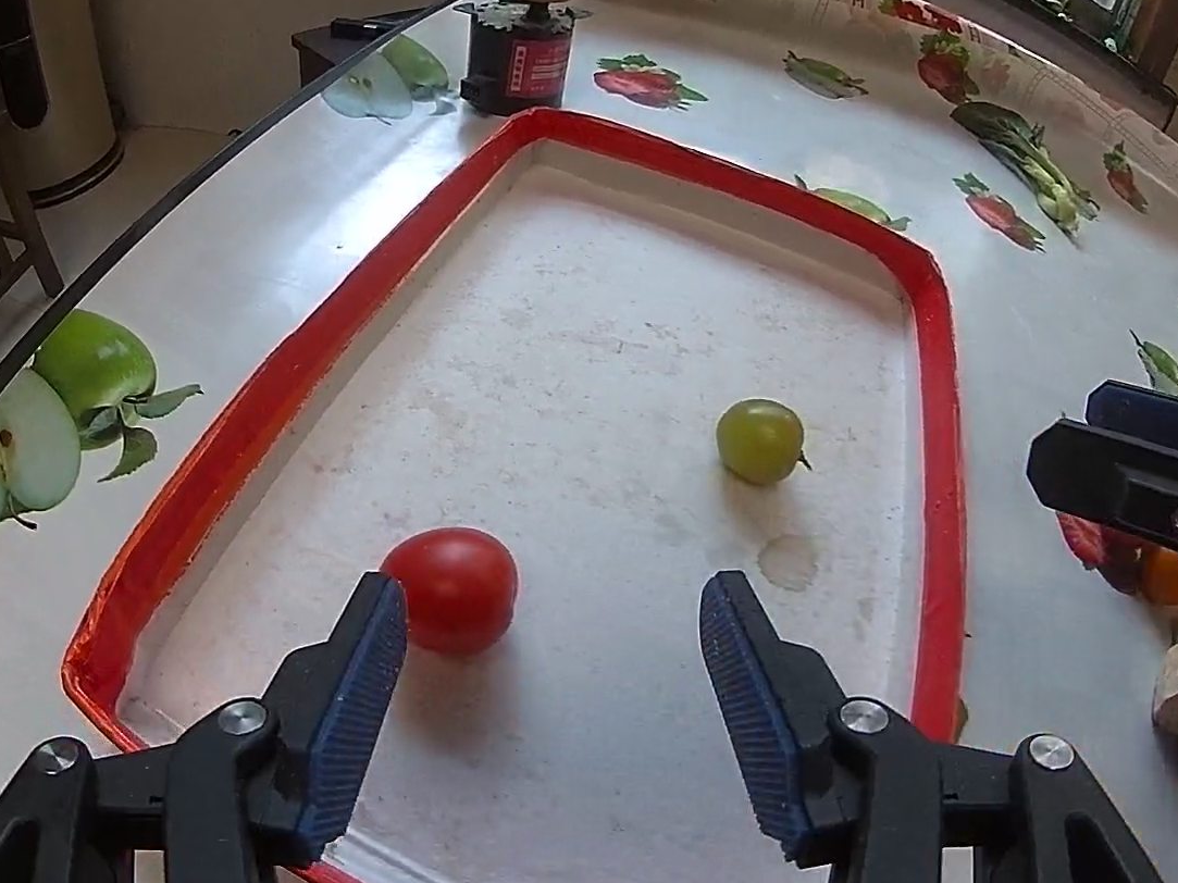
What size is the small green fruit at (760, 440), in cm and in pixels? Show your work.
Real span ~ 2.8 cm
Opposite edges: (754, 398), (767, 487)
Span in pixels = sqrt((767 - 754)**2 + (487 - 398)**2) = 90 px
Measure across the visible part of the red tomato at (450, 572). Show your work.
Real span ~ 3.2 cm
Opposite edges: (431, 528), (484, 650)
Span in pixels = sqrt((484 - 431)**2 + (650 - 528)**2) = 133 px
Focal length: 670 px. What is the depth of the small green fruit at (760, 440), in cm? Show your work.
Distance from the camera = focal length * real span / span in pixels = 670 * 2.8 / 90 = 20.8 cm
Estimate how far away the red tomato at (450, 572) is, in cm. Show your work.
Distance from the camera = focal length * real span / span in pixels = 670 * 3.2 / 133 = 16.1 cm
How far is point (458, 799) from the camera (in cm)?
13.9
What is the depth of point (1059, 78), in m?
0.48
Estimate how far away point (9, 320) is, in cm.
115.8
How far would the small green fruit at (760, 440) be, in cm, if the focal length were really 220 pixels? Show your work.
Distance from the camera = focal length * real span / span in pixels = 220 * 2.8 / 90 = 6.8 cm
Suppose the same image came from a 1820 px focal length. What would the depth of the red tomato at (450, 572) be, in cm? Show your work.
Distance from the camera = focal length * real span / span in pixels = 1820 * 3.2 / 133 = 43.8 cm
